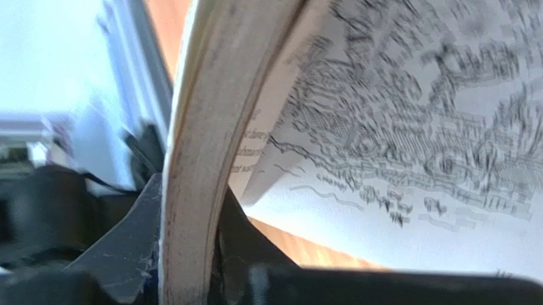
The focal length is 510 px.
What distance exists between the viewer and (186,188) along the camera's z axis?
75mm

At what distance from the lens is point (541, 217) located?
0.679 ft

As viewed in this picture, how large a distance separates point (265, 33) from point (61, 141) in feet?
2.544

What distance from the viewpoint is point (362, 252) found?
0.915ft

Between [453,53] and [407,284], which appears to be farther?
[453,53]

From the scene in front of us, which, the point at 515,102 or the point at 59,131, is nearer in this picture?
the point at 515,102

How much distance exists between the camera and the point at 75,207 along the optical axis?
395mm

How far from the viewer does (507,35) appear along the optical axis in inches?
8.44

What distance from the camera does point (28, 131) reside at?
0.737 meters

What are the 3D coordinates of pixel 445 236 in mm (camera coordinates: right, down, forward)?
(75, 36, 240)

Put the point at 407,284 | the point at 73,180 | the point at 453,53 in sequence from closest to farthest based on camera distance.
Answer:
the point at 407,284 → the point at 453,53 → the point at 73,180

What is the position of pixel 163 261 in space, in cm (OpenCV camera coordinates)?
(-1.7, 1.7, 8.1)

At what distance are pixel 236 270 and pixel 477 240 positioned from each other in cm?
17.3

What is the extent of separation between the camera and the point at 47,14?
0.606m

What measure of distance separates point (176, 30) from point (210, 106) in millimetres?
415

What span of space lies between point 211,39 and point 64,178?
1.236 ft

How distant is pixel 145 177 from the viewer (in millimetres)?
505

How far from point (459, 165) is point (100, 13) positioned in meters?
0.537

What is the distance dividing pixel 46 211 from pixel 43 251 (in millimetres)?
32

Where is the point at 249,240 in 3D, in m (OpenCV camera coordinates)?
(-0.004, 0.016, 0.096)

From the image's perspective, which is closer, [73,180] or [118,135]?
[73,180]

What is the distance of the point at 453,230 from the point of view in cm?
23.7

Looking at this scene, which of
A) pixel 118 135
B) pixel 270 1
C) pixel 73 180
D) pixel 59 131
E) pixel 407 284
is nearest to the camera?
pixel 407 284
